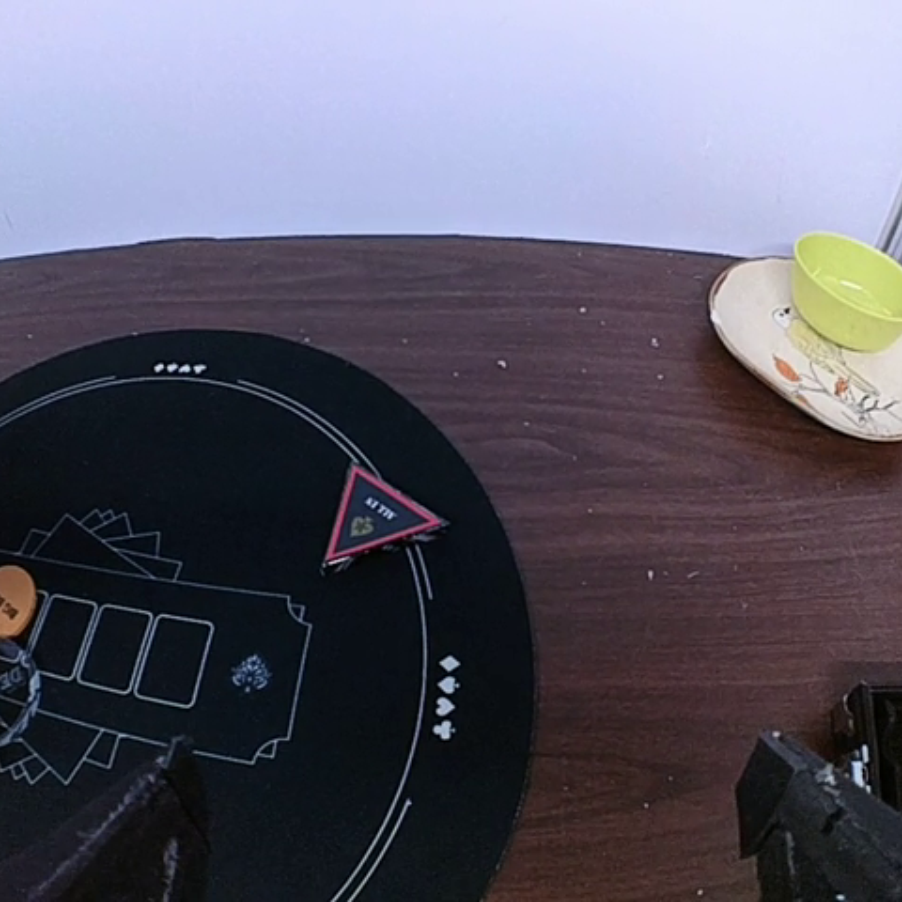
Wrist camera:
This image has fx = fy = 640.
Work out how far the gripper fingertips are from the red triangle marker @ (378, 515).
23.9 centimeters
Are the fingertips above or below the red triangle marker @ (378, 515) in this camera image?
below
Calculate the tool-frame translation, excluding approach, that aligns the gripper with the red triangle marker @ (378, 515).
5.0 centimeters to the left, 7.6 centimeters down
